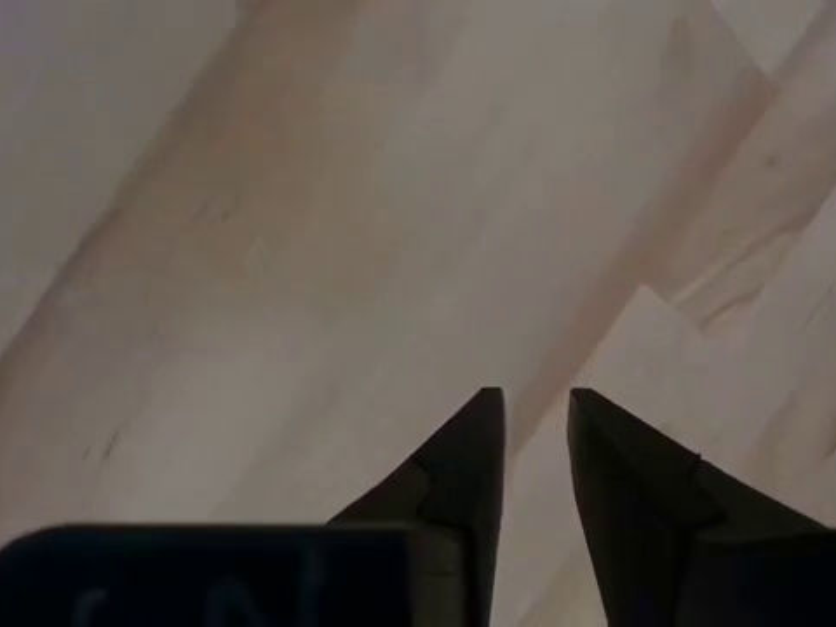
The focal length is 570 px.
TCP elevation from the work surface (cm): 7
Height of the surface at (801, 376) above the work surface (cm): 0
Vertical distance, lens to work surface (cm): 16
